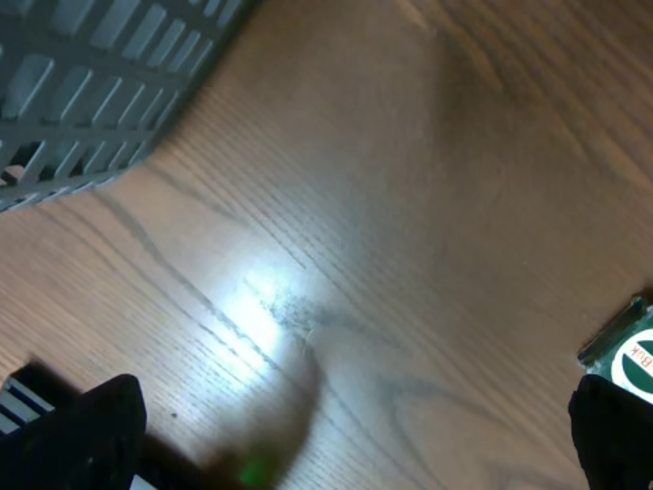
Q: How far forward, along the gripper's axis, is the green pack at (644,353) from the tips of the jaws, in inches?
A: Roughly 6.3 in.
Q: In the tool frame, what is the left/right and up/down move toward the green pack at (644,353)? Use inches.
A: It's 7.6 in to the right and 4.7 in down.
